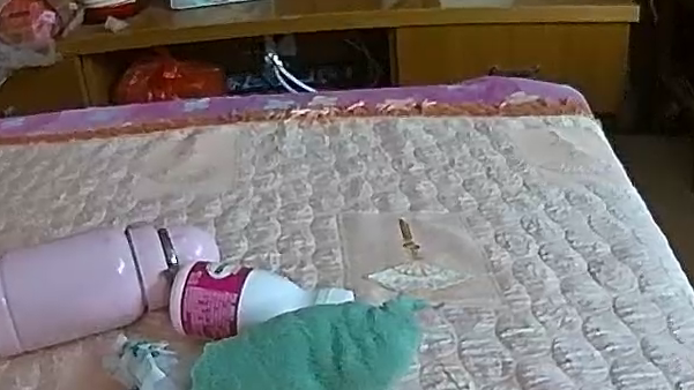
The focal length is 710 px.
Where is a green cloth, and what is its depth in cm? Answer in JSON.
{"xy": [337, 357], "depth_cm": 37.1}
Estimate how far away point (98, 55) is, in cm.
157.8
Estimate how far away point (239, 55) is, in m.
1.60
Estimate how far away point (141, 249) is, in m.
0.46
